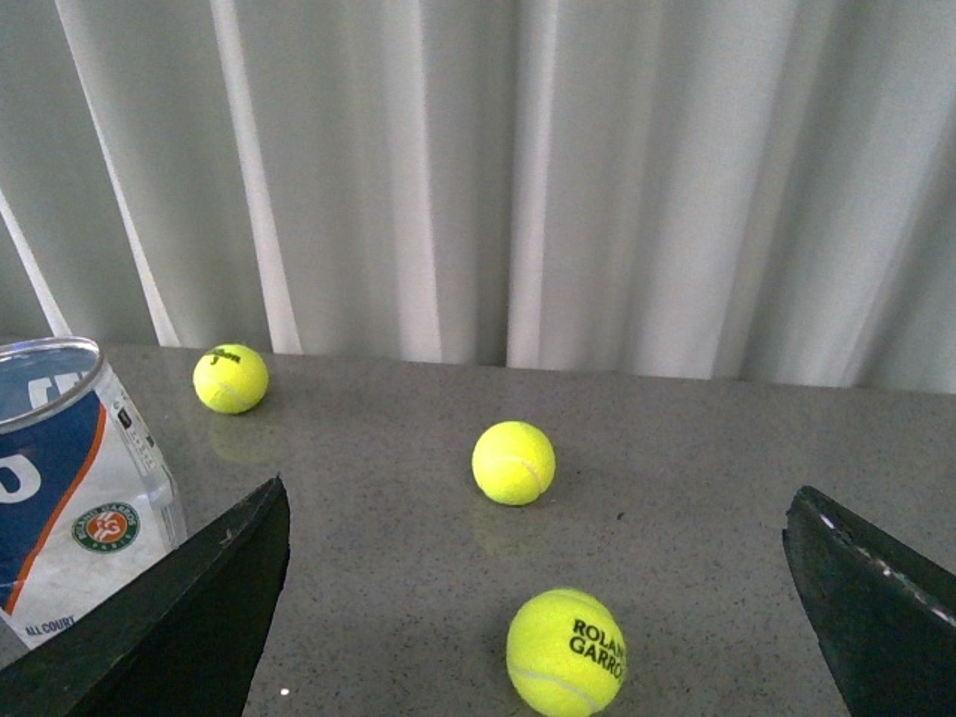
fingertips to the can at (66, 493) along approach axis - 102 millimetres
the can at (66, 493) lateral displacement - left by 173 millimetres
fingertips to the plain ball at (513, 462) along approach axis - 290 millimetres
